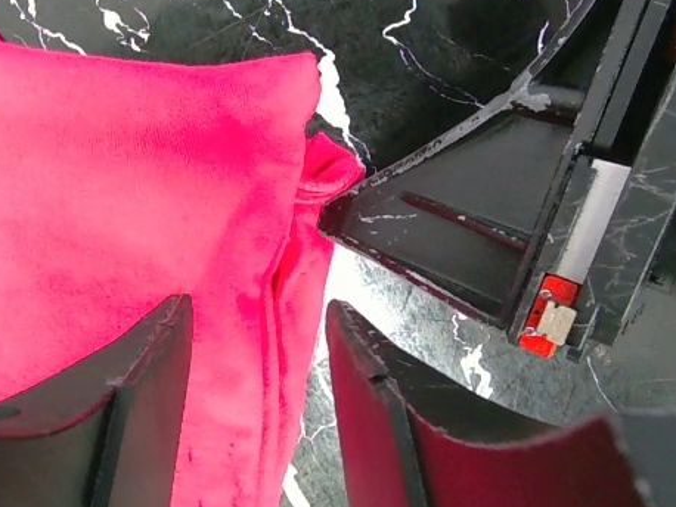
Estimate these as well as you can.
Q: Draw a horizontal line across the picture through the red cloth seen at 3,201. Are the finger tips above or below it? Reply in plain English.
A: In the picture, the finger tips are below the red cloth seen at 3,201.
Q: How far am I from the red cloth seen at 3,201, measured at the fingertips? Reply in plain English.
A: 3.7 inches in a straight line.
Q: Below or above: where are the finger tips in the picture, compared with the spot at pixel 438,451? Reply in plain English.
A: The finger tips appear above the spot at pixel 438,451 in the picture.
